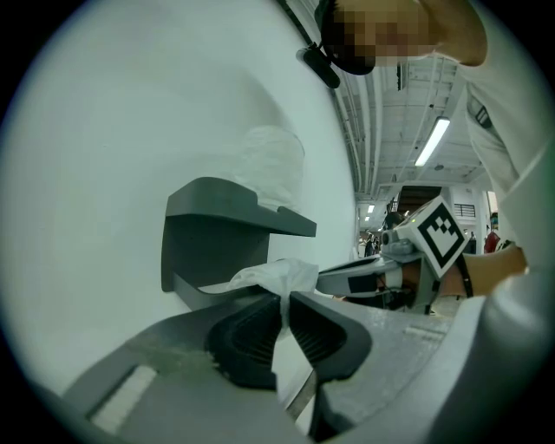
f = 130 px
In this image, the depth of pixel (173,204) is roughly 8.8 cm.
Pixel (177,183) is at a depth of 11.2 cm.
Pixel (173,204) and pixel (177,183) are 4.1 cm apart.
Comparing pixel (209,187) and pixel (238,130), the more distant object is pixel (238,130).
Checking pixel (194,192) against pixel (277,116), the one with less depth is pixel (194,192).
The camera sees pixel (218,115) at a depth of 13.6 cm.
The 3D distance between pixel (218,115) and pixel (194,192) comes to 15.1 cm.
